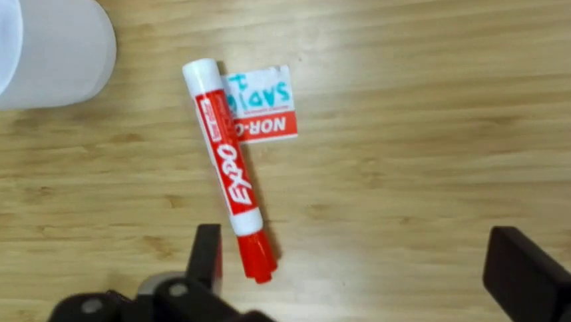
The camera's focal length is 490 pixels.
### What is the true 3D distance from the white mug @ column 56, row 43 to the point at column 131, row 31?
63 mm

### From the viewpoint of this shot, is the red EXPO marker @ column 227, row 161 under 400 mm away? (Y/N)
Y

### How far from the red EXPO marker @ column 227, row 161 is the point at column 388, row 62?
97 mm

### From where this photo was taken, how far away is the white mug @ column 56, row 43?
216 mm

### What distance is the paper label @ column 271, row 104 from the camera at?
266 mm

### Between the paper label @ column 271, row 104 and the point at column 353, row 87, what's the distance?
44 mm

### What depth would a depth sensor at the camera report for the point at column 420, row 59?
251 mm

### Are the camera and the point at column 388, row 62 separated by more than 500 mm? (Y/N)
N

